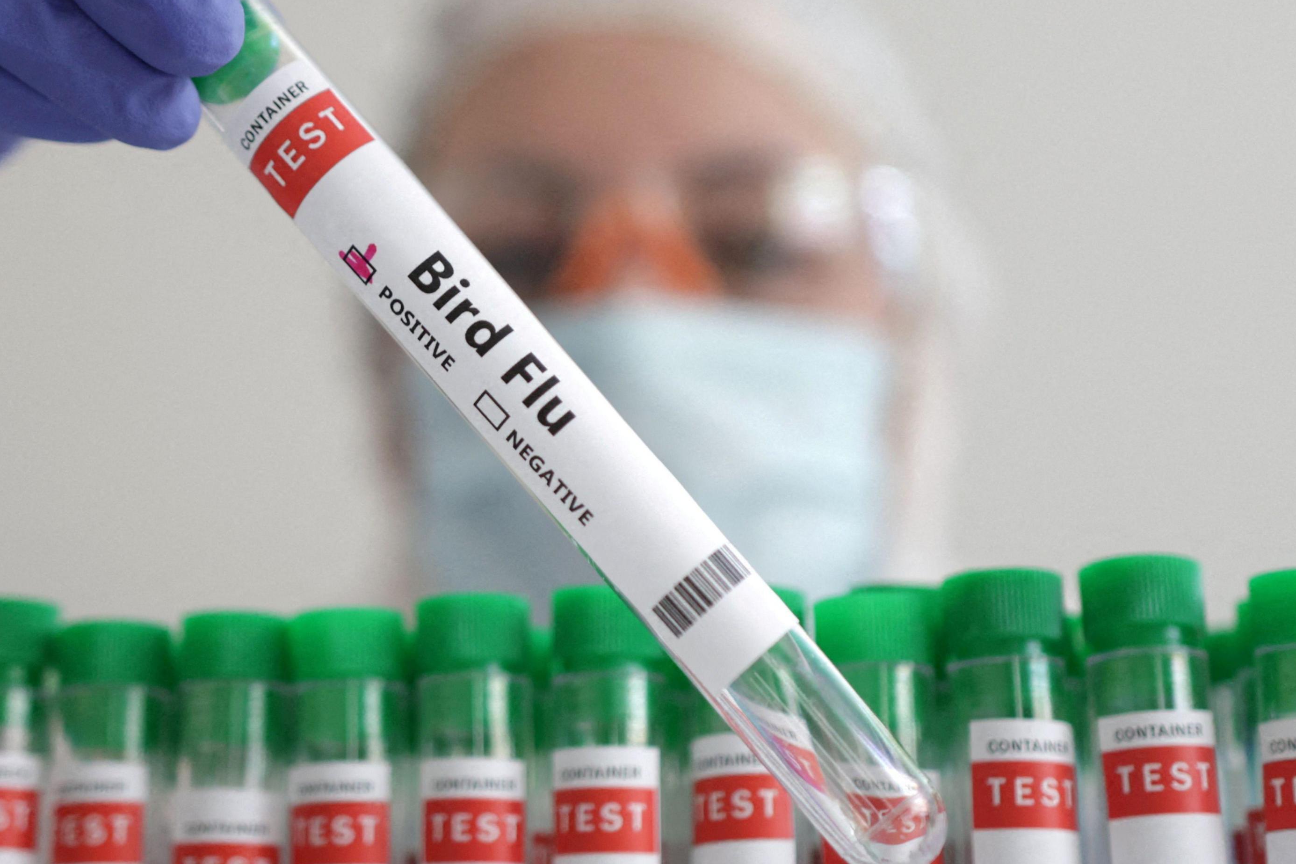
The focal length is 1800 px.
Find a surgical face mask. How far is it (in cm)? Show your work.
Location: (705, 426)
Endpoints: (414, 483), (885, 415)
Apparent span = sqrt((885 - 414)^2 + (483 - 415)^2) = 476 px
True span: about 12.3 cm
Depth = focal length * true span / apparent span = 1800 * 12.3 / 476 = 46.5 cm
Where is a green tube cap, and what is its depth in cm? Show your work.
Location: (1141, 602)
Endpoints: (1080, 604), (1202, 600)
Apparent span = sqrt((1202 - 1080)^2 + (604 - 600)^2) = 122 px
True span: about 1.7 cm
Depth = focal length * true span / apparent span = 1800 * 1.7 / 122 = 25.1 cm
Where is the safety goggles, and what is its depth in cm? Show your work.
Location: (692, 226)
Endpoints: (445, 205), (919, 230)
Apparent span = sqrt((919 - 445)^2 + (230 - 205)^2) = 475 px
True span: about 13.0 cm
Depth = focal length * true span / apparent span = 1800 * 13.0 / 475 = 49.3 cm
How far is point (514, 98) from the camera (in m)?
0.522
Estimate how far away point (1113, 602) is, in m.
0.253
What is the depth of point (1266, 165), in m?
0.552
